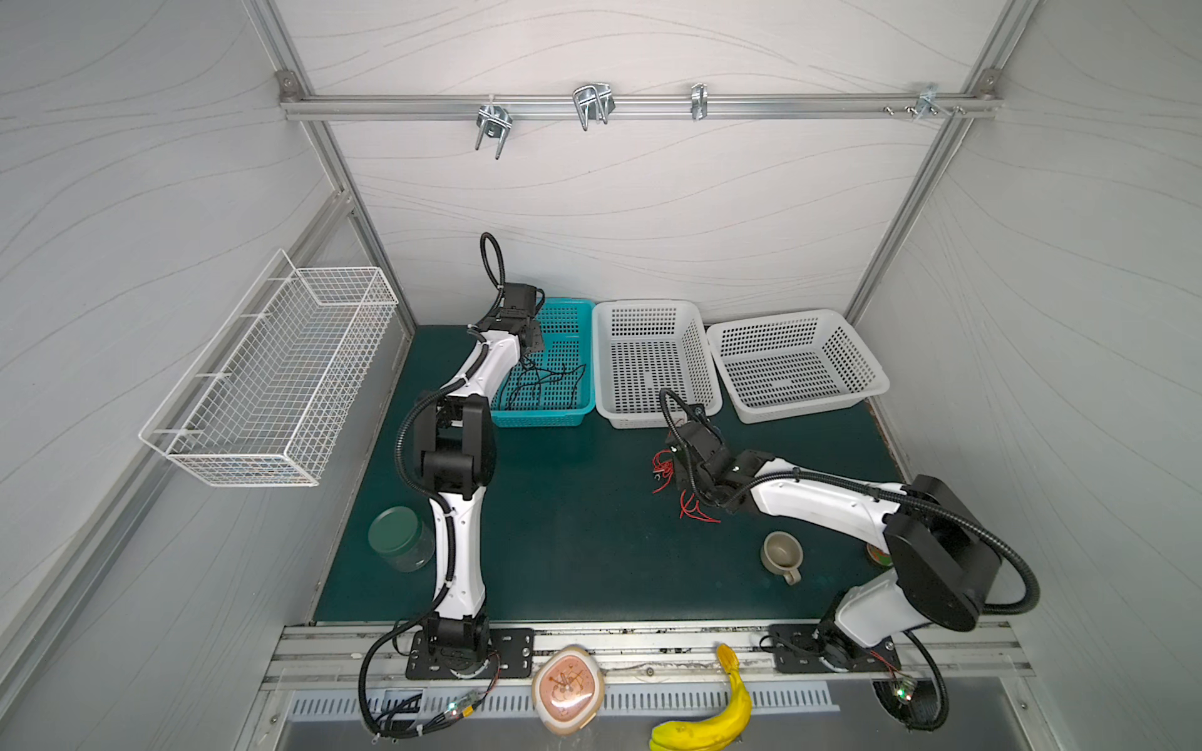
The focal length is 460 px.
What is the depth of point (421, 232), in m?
1.06
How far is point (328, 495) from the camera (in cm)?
89.9
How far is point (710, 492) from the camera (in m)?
0.67
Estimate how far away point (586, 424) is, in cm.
103.0
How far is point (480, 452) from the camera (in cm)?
59.2
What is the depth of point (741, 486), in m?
0.62
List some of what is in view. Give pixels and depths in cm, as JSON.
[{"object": "round wooden toy face", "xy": [570, 675], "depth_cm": 70.8}, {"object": "olive ceramic cup", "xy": [782, 552], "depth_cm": 85.5}]
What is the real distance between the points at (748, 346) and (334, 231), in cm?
89.4
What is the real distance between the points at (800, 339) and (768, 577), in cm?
53.9
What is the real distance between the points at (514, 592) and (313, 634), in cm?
34.3
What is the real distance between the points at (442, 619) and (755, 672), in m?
0.50
